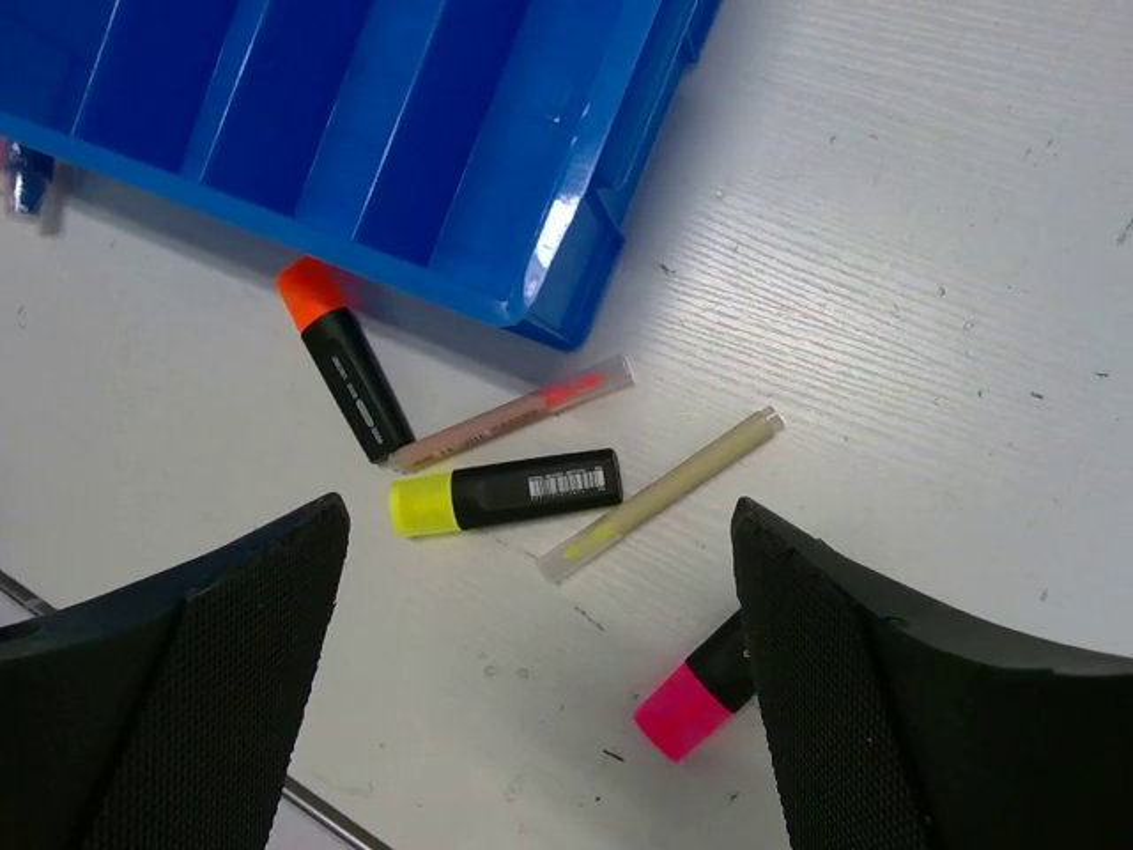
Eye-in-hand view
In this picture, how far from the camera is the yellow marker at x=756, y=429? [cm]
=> 28 centimeters.
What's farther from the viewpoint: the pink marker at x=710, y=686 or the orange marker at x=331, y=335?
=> The orange marker.
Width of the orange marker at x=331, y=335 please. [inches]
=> 1 inch.
